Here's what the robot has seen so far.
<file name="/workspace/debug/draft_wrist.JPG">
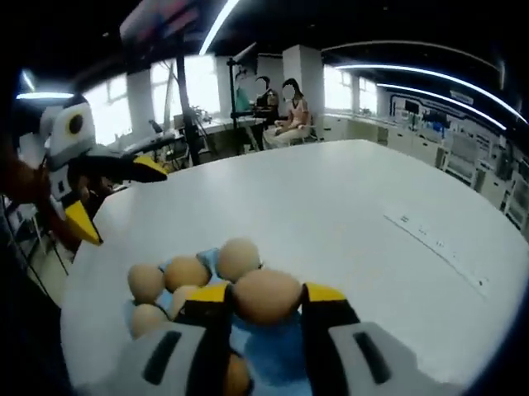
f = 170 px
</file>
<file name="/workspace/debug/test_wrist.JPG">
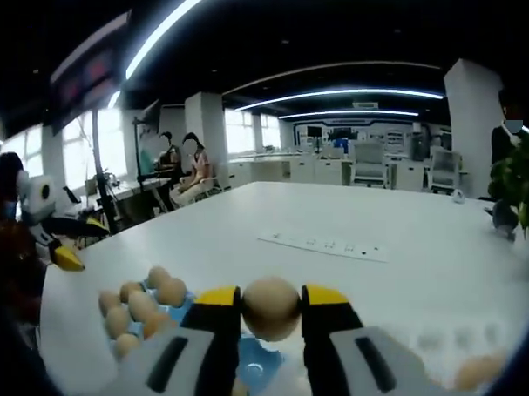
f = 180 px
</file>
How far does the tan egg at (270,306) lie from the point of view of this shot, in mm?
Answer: 89 millimetres
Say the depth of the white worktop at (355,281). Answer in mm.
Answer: 240 millimetres
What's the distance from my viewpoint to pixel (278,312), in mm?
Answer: 88 millimetres
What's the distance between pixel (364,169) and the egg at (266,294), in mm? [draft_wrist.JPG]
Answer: 457 millimetres
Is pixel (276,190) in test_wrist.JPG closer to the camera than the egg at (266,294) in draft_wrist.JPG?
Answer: nope
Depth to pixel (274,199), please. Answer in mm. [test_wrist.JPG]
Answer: 711 millimetres
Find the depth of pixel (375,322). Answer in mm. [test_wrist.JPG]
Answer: 156 millimetres
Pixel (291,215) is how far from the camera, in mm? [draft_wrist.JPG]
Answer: 268 millimetres
